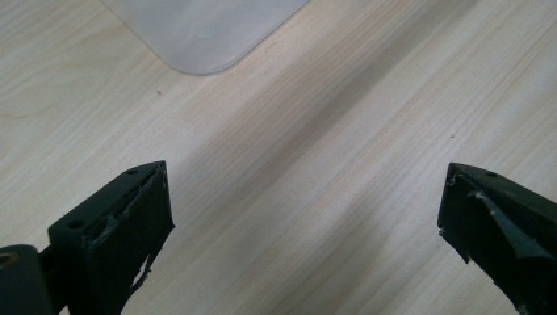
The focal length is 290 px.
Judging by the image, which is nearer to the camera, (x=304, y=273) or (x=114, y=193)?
(x=114, y=193)

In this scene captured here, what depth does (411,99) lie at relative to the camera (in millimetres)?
146

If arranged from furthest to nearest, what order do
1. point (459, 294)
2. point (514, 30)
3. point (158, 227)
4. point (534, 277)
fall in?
point (514, 30) → point (459, 294) → point (158, 227) → point (534, 277)

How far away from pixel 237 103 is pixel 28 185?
109 millimetres

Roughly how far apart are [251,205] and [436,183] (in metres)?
0.088

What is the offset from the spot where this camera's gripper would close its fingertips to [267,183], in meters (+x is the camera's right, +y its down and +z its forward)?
(-0.015, 0.005, 0.022)

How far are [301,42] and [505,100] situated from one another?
4.33 inches

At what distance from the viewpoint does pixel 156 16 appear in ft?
0.530

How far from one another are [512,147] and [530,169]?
0.013 metres

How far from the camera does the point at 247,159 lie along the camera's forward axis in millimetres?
139

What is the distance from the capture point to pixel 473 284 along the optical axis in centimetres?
12.3

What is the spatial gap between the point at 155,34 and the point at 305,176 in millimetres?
115

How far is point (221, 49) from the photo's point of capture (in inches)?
6.12

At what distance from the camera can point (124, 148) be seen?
14.1 cm

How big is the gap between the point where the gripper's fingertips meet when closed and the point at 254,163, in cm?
3.3

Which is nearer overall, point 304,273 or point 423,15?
point 304,273

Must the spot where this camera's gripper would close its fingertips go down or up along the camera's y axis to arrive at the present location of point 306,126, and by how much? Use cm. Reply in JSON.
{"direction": "up", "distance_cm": 2.3}

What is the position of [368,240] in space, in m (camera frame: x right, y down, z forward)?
(0.040, 0.037, 0.128)

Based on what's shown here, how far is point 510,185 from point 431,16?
126 millimetres

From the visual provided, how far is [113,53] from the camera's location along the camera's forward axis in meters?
0.156

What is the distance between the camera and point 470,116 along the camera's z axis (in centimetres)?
14.4

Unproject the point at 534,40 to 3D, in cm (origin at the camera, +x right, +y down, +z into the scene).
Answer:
(14.0, -6.5, 15.5)

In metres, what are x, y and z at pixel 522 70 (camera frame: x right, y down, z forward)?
(0.129, -0.047, 0.150)

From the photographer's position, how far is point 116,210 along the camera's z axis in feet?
0.218

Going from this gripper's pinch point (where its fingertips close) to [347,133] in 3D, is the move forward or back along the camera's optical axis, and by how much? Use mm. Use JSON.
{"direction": "forward", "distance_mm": 28}

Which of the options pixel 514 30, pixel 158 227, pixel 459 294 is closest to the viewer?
pixel 158 227

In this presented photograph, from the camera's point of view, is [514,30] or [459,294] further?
[514,30]
